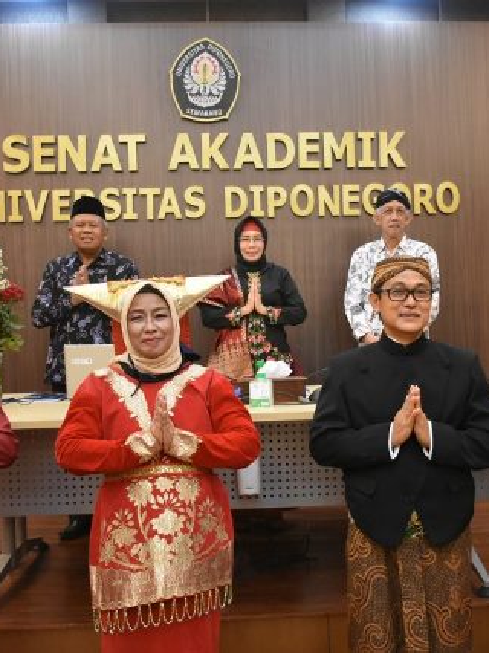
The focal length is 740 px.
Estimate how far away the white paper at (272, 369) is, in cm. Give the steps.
Edge pixels: (258, 370), (292, 371)
True size ~ 13.7 cm
Size in the image = sqrt((292 - 258)**2 + (371 - 370)**2) = 34 px
Distance from the camera = focal length * true size / size in the image = 740 * 13.7 / 34 = 298.2 cm
